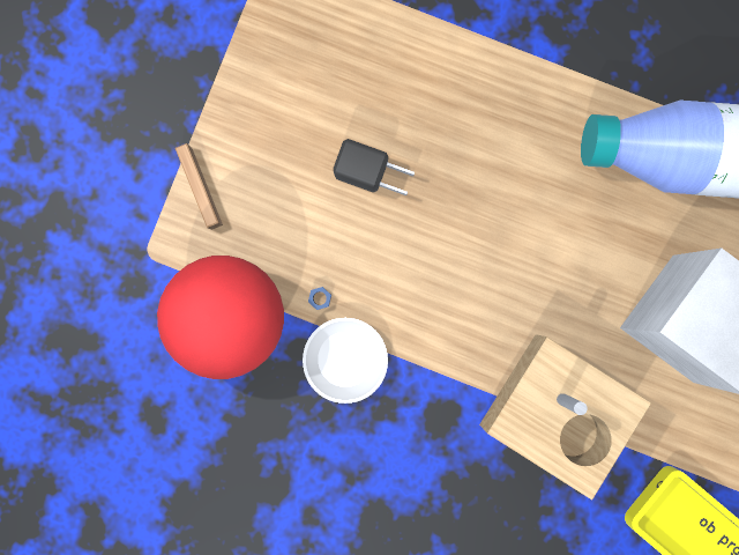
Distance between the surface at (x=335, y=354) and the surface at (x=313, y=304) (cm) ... 3
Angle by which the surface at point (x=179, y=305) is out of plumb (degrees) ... 61
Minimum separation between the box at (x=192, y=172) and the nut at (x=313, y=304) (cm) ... 7
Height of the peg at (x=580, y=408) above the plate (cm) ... 3
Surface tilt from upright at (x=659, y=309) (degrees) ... 0
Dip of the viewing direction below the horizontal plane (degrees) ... 88
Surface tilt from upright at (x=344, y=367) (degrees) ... 90
